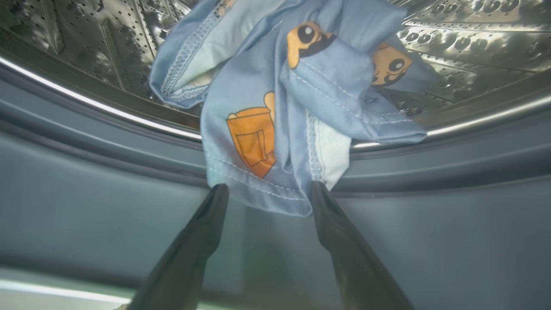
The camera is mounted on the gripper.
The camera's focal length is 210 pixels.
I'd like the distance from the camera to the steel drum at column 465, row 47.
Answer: 7.7 inches
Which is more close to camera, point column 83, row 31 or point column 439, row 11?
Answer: point column 83, row 31
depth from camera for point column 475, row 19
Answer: 7.6 inches
